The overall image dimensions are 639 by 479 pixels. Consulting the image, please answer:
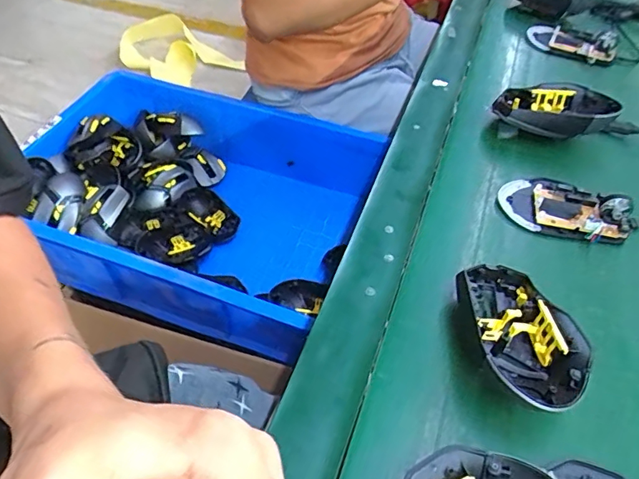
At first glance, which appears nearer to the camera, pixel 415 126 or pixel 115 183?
pixel 415 126

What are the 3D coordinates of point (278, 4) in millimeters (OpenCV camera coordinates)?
(-57, -321, 670)

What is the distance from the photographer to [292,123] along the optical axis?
2.896 ft

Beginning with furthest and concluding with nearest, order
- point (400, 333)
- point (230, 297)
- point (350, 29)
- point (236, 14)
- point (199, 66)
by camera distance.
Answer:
point (236, 14) → point (199, 66) → point (350, 29) → point (230, 297) → point (400, 333)

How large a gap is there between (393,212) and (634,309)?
200 millimetres

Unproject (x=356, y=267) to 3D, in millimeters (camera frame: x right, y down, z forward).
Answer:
(29, 22, 396)

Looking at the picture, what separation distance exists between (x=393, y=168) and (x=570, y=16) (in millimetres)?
389

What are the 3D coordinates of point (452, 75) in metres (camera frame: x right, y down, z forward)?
(0.162, -0.199, 0.596)

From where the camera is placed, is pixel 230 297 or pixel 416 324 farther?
pixel 230 297

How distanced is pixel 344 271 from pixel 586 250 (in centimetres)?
20.8

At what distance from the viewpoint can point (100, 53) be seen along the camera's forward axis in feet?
6.529

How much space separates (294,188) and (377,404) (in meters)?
0.656

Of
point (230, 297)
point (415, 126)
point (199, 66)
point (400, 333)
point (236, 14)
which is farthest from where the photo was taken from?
point (236, 14)

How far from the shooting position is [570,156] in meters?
0.493

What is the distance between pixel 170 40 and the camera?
1850 millimetres

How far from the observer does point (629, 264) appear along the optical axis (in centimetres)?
40.3

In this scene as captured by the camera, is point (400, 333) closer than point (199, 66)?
Yes

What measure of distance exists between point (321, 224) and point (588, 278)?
1.765 feet

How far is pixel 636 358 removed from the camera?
35.2 cm

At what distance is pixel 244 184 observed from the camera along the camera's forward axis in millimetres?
958

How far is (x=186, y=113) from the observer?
937mm

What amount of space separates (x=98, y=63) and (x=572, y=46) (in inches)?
73.75

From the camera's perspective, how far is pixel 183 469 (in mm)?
140
